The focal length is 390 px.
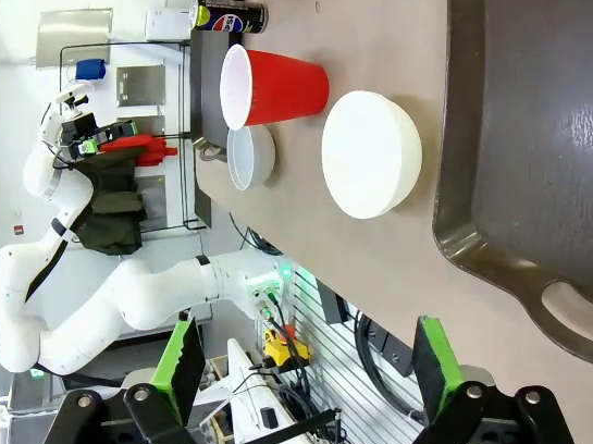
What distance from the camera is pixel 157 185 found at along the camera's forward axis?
3.852 m

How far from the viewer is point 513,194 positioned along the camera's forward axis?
0.841 ft

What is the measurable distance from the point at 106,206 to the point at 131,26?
1757 mm

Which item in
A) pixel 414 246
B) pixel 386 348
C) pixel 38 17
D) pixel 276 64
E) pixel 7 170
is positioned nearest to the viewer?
pixel 414 246

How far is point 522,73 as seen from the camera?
23.0 cm

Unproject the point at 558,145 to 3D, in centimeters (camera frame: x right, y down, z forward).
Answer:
(17.3, -5.0, 21.7)

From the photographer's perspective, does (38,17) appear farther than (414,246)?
Yes

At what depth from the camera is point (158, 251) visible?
13.366 feet

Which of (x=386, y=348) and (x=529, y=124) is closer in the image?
(x=529, y=124)

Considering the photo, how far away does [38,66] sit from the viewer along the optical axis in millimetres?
2978

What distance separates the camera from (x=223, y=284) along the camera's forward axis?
2.953 ft

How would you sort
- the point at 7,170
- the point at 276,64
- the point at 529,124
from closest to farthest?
the point at 529,124, the point at 276,64, the point at 7,170

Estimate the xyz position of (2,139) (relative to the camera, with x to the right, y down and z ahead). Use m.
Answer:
(-2.844, -0.780, 3.017)

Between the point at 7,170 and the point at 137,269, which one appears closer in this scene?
the point at 137,269

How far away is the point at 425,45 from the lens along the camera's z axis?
309 mm

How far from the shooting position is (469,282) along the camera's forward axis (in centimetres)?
30.7

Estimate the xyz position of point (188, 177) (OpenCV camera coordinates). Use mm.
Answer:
(-1119, -455, 3985)

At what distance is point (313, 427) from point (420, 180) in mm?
518

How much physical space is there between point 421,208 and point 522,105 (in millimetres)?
138

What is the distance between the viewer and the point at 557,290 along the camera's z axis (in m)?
0.226

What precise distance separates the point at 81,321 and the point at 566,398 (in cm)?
89.9

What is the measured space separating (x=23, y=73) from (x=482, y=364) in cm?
409.0

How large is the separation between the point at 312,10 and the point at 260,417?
38.57 inches
